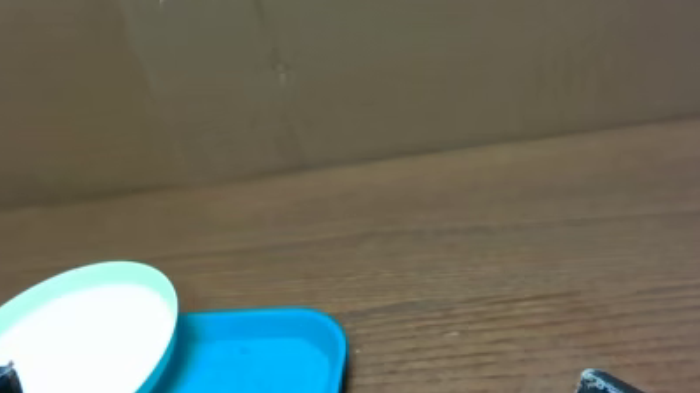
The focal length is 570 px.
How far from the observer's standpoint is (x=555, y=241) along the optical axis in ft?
1.426

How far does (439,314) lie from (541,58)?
285 mm

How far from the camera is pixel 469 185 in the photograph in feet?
1.760

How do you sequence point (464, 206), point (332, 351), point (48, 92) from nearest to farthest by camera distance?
point (332, 351), point (464, 206), point (48, 92)

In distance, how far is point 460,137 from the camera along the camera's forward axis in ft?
1.963

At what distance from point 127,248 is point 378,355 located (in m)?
0.321

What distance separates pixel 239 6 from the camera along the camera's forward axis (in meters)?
0.559

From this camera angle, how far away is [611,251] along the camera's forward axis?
40.9 cm

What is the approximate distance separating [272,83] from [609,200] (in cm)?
33.7

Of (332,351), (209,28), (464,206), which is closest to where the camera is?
(332,351)

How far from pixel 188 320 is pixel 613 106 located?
432 mm

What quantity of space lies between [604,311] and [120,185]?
0.569m

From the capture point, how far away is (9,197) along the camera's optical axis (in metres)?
0.748

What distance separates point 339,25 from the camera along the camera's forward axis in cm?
55.5

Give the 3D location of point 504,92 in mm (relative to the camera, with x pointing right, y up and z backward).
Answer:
(148, 101, -567)

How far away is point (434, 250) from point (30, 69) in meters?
0.513

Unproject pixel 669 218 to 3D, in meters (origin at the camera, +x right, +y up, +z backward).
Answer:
(0.228, -0.016, -0.431)

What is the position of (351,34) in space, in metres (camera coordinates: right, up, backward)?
(0.001, 0.159, -0.559)

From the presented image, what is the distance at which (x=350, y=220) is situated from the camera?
20.69 inches

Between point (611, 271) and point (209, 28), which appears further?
point (209, 28)

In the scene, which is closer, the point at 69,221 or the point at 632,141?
the point at 632,141

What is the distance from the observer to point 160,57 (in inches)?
23.66
